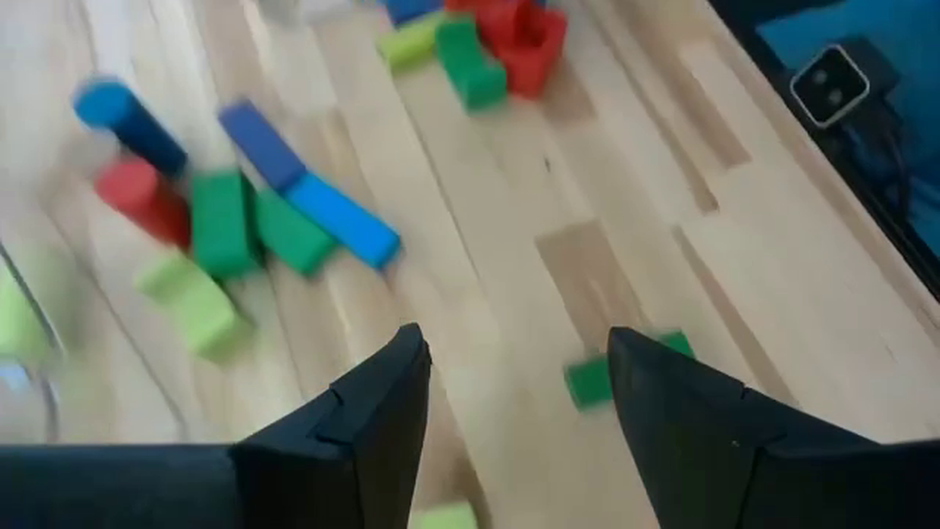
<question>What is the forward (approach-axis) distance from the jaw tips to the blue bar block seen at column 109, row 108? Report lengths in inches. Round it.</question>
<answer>7</answer>
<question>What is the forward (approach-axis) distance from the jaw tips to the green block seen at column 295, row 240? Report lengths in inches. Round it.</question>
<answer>7</answer>
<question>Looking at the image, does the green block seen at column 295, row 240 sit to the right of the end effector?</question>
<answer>no</answer>
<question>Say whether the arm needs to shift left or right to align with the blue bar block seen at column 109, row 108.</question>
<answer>left</answer>
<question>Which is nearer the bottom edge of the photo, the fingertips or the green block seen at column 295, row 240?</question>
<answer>the fingertips</answer>
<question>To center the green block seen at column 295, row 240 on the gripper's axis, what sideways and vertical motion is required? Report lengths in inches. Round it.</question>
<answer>left: 5, down: 1</answer>
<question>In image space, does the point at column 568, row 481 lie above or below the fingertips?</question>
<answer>below</answer>
